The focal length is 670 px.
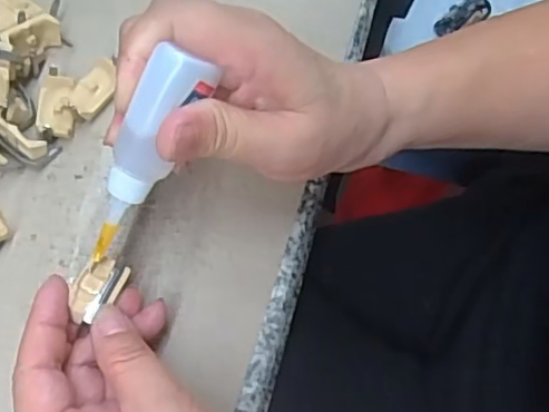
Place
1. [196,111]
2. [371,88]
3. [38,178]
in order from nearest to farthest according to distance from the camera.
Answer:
1. [196,111]
2. [371,88]
3. [38,178]

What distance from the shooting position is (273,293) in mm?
305

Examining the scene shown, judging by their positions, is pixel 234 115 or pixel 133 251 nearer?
pixel 234 115

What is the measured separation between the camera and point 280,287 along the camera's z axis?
1.002 ft

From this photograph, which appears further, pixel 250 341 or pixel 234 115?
pixel 250 341

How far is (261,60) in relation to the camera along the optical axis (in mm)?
244

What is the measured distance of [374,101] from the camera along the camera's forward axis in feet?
0.935

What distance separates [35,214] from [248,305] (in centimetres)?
11.1

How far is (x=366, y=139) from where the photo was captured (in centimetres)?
28.3

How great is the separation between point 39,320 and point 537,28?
0.261 metres

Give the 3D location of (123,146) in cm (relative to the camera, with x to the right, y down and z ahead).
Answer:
(-5.6, -2.2, 24.6)

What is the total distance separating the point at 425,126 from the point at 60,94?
0.578ft

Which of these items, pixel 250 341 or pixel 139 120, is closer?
pixel 139 120

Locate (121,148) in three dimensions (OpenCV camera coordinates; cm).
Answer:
(-5.7, -2.1, 24.6)

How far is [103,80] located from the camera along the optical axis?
32.9 centimetres

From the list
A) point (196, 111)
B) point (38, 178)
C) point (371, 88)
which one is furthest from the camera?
point (38, 178)

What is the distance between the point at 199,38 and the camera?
238 mm

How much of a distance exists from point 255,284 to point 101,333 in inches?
3.12

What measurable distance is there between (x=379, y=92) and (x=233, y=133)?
0.250 ft

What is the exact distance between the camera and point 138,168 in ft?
0.816

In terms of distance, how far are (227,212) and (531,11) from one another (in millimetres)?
180

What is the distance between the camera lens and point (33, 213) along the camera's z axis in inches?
12.28

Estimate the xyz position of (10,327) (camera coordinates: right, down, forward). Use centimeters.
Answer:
(-11.9, 5.5, 29.2)
